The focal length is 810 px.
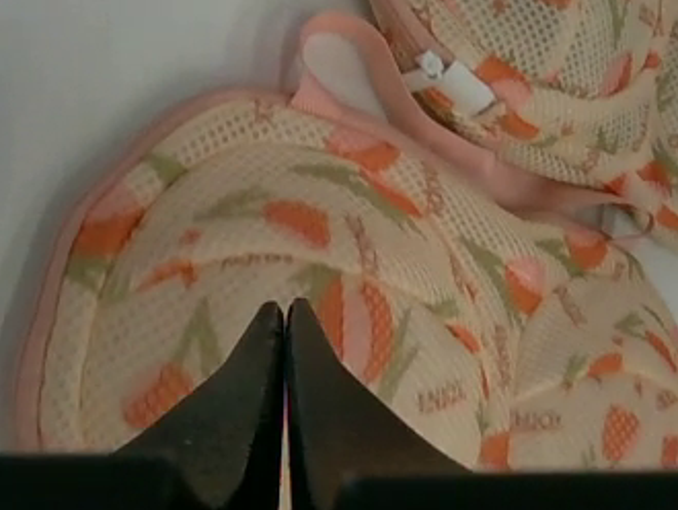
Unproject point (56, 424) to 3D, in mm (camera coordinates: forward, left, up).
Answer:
(208, 74, -44)

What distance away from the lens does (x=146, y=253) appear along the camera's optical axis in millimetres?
217

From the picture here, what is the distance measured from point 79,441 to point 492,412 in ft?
0.455

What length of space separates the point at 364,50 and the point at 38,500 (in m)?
0.262

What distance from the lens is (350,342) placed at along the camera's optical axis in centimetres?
23.1

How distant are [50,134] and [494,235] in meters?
0.157

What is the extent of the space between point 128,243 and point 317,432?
14.4 centimetres

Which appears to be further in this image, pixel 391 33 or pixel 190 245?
pixel 391 33

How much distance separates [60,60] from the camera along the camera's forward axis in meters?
0.227

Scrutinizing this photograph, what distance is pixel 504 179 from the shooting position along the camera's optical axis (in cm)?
32.2

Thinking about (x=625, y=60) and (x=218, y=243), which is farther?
(x=625, y=60)

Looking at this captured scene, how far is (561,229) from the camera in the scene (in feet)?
1.090

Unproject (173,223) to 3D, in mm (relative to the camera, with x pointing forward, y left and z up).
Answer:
(222, 46, 9)

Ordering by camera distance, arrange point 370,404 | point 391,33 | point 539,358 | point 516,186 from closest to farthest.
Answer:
1. point 370,404
2. point 391,33
3. point 539,358
4. point 516,186

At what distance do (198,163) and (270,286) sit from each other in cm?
4.3

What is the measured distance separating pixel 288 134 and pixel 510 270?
10.2 centimetres

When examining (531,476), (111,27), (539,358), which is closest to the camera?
(531,476)

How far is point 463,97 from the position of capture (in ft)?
0.931

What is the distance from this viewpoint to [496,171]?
316 millimetres

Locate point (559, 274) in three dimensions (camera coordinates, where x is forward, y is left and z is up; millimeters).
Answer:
(324, -86, -7)

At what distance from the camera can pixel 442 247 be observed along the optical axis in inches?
10.81

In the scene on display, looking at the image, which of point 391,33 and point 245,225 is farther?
point 391,33

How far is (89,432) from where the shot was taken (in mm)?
208
